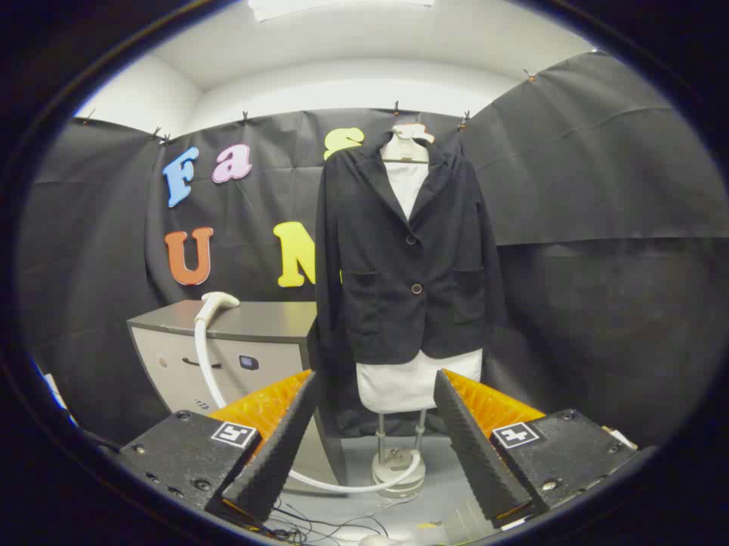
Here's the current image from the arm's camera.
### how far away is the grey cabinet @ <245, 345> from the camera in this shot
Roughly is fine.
Close to 17 in.

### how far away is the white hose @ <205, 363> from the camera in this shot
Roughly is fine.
Close to 14 in.

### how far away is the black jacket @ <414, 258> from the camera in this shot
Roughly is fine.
Close to 21 in.

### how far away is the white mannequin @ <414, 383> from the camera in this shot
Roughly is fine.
Close to 21 in.

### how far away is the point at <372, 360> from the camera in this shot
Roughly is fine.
Close to 21 in.

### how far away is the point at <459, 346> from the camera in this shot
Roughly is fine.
Close to 21 in.

